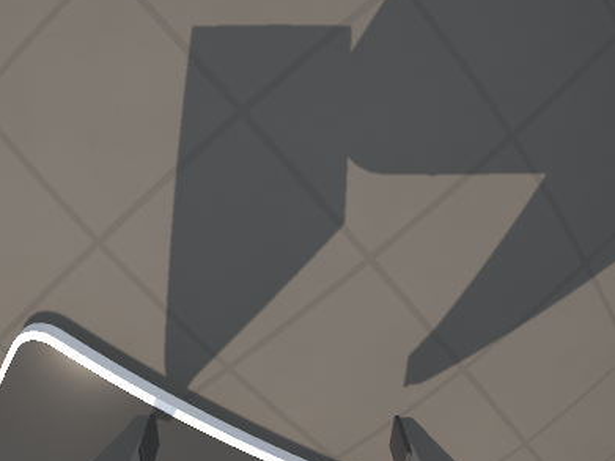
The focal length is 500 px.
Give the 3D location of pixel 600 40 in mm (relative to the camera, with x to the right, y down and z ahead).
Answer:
(86, -53, 122)

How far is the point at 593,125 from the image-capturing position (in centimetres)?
13.0

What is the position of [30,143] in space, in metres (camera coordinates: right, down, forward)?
(-0.072, -0.022, 0.115)

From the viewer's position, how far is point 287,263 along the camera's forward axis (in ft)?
0.43

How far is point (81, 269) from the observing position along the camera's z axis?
127 mm

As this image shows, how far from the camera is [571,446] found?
0.17 m

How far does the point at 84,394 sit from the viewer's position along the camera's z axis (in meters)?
0.13

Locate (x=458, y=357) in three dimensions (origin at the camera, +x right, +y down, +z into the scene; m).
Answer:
(0.047, 0.040, 0.149)

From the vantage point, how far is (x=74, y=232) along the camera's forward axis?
0.406ft

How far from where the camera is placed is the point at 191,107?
117 mm

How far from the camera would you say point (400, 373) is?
0.485 feet

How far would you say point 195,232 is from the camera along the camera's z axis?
0.13 m
